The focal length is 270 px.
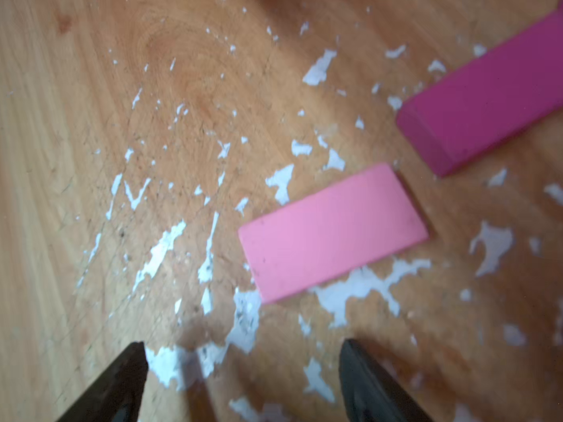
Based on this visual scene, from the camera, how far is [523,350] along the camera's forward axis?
0.101m

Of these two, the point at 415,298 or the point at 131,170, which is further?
the point at 131,170

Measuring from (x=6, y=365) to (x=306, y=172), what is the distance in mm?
174

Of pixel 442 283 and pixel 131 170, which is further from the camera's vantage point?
pixel 131 170

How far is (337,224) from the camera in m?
0.106

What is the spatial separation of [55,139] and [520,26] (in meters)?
0.240

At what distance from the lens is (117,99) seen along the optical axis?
0.477 ft

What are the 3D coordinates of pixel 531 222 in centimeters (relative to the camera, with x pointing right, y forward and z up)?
(8.8, 10.9, -0.4)

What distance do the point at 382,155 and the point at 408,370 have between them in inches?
3.00

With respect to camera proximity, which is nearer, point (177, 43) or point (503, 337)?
point (503, 337)

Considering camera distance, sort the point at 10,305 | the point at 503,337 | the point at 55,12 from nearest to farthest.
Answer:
the point at 503,337 < the point at 10,305 < the point at 55,12

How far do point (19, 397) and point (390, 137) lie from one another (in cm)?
20.6

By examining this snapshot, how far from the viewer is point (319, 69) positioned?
0.133 m

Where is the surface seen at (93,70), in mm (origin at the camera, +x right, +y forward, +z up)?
(-119, 153, 83)

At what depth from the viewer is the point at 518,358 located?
0.331ft

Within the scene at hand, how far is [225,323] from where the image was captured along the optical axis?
0.368 ft

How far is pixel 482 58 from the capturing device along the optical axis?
0.108m

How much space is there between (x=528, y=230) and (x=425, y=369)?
0.193 ft

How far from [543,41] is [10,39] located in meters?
0.307

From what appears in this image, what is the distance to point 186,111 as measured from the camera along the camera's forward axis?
137 mm

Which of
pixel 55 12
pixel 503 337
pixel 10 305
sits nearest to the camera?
pixel 503 337

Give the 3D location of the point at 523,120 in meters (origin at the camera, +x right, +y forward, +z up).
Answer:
(0.080, 0.102, 0.029)

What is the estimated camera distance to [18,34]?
0.171m
